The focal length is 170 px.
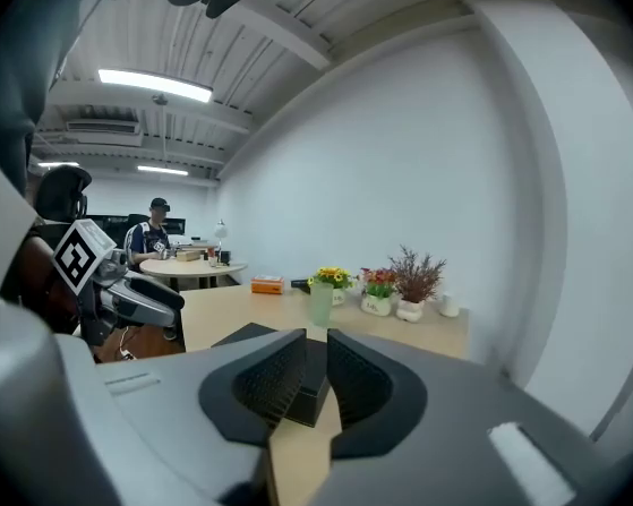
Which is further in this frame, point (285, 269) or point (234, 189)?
point (234, 189)

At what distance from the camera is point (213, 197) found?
4.271m

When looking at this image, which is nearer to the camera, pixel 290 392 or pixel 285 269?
pixel 290 392

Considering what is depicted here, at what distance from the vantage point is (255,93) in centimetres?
180.2

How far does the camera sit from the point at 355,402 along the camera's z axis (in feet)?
0.252

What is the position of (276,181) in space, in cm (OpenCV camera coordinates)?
(-48.5, -86.6, 195.6)

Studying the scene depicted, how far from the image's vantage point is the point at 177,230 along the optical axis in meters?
4.020

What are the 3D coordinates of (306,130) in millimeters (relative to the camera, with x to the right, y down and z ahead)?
(-112, -1279, 1553)

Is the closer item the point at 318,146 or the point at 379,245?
the point at 379,245

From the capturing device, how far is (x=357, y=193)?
1.164m

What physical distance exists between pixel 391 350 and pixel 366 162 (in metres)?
1.271

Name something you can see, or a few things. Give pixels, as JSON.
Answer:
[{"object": "box", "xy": [242, 336]}]

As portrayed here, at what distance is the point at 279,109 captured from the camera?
1780 mm

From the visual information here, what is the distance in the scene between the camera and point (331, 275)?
728 millimetres

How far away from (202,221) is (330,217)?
15.308 ft

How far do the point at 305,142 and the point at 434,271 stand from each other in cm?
168.0

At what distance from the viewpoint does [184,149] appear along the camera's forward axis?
9.492 ft

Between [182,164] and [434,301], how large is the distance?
19.566 feet
